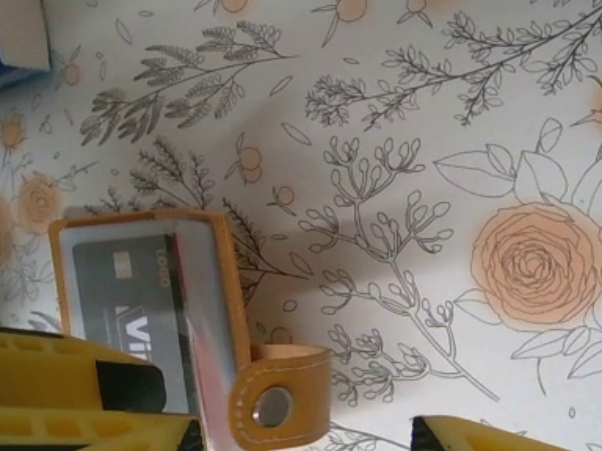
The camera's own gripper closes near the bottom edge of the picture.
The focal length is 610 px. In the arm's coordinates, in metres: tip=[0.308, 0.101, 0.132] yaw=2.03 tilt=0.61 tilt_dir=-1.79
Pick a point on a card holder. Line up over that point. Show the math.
Card holder: at (290, 396)
Where the gripper would land: (479, 296)
Error right in the picture ≈ -0.033 m
Error up in the picture ≈ -0.016 m
Picture right, in the arm's axes = (cos(yaw), sin(yaw)) = (cos(2.03), sin(2.03)) = (-0.443, 0.896)
Picture up, in the arm's axes = (-sin(yaw), cos(yaw)) = (-0.896, -0.443)
Move = error right × picture right + error up × picture up = -0.033 × (-0.443, 0.896) + (-0.016) × (-0.896, -0.443) = (0.029, -0.022) m
Goal = tip + move = (0.308, 0.101) + (0.029, -0.022) = (0.337, 0.079) m
Distance to move = √(0.029² + (-0.022)²) = 0.036 m
Already lined up (within 0.02 m)? 0.036 ≥ 0.02, so no
